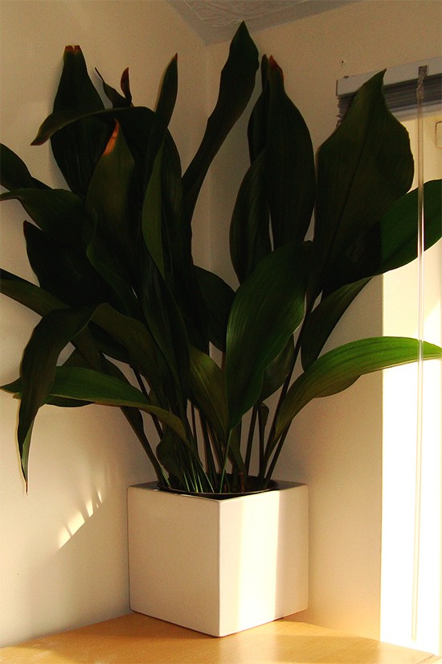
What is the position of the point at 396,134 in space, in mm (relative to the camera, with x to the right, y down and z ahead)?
(259, -290, 1122)

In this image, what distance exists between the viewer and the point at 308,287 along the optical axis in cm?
127

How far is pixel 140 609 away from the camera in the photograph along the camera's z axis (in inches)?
53.1

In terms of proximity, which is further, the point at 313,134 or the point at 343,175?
the point at 313,134

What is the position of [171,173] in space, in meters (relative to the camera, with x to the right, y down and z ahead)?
(-0.08, -0.26, 1.25)

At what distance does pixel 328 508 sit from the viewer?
1389 mm

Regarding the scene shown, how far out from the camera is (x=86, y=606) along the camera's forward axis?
134 cm

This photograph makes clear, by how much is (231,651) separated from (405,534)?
15.7 inches

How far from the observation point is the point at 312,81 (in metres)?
1.44

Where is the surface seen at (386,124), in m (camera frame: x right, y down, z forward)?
(0.24, -0.31, 1.13)

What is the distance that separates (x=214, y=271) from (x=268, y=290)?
0.41m

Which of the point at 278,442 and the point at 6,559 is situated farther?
the point at 278,442

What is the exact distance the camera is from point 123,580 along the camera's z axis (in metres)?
1.40

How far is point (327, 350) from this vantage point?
4.58ft

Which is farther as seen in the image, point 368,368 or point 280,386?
point 280,386

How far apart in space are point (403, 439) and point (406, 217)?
0.41 m

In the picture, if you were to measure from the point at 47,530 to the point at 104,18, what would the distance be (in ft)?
3.01

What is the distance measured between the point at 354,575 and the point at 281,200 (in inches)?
26.5

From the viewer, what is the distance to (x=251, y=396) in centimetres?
115

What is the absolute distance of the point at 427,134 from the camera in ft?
4.60

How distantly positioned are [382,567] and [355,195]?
2.09 feet
